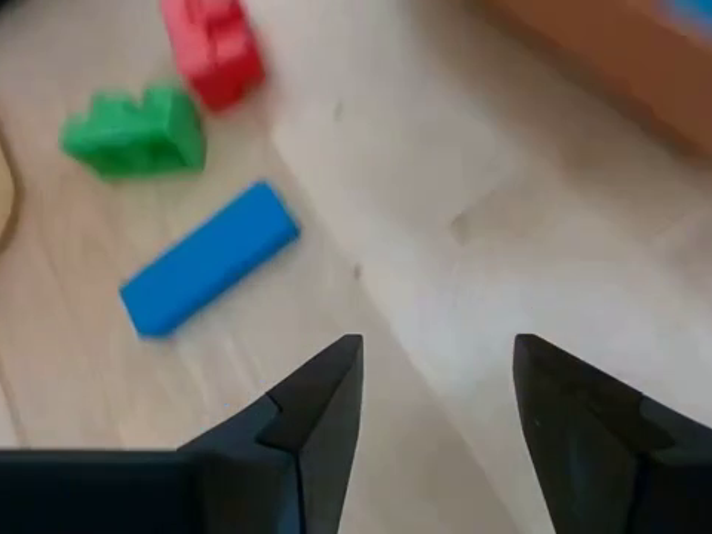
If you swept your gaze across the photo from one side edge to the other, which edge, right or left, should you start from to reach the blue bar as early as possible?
Left.
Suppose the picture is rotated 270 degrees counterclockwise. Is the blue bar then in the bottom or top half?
Top.
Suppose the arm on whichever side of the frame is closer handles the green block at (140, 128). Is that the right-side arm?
No.
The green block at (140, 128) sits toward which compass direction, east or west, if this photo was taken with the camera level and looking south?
East.
